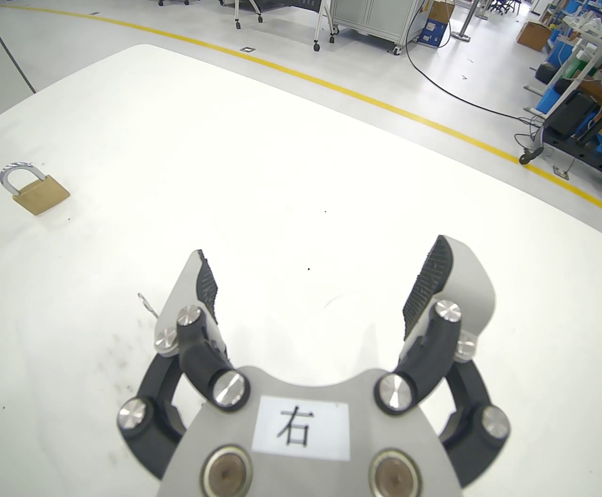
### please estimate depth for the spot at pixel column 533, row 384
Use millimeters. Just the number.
185

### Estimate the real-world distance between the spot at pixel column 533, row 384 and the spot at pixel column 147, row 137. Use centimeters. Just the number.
54.2

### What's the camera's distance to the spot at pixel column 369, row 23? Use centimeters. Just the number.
236.1

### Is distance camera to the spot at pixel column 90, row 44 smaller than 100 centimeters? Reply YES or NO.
NO.

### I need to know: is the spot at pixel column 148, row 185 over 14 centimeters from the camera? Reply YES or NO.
YES.

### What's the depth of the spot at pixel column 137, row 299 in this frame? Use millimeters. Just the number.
200

